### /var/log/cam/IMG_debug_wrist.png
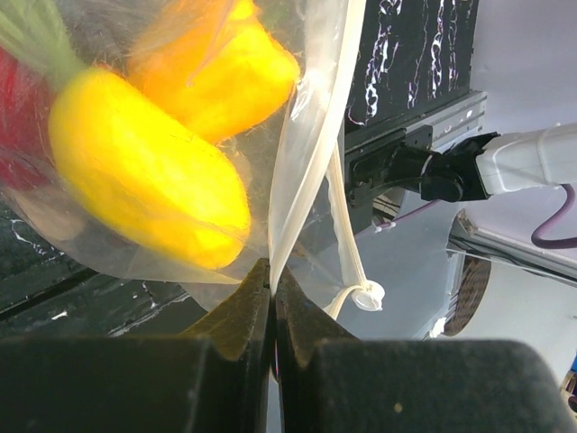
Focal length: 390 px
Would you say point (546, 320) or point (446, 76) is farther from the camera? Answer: point (546, 320)
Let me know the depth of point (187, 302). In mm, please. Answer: 399
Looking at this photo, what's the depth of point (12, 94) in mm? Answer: 200
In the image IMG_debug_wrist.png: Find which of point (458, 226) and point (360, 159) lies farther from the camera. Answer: point (458, 226)
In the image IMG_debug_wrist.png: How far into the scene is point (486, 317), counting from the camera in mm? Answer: 1594
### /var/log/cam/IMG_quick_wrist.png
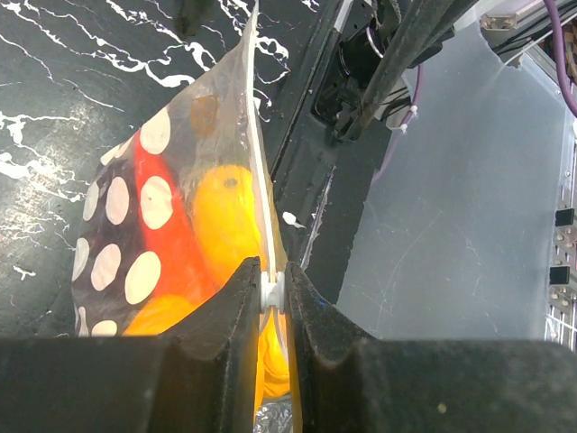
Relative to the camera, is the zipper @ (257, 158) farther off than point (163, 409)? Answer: Yes
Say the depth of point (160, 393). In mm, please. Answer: 36
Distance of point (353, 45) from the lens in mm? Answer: 463
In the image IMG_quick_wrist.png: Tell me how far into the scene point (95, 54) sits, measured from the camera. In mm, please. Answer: 347
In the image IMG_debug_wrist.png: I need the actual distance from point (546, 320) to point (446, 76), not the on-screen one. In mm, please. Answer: 1286
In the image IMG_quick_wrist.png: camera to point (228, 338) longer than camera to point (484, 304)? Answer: No
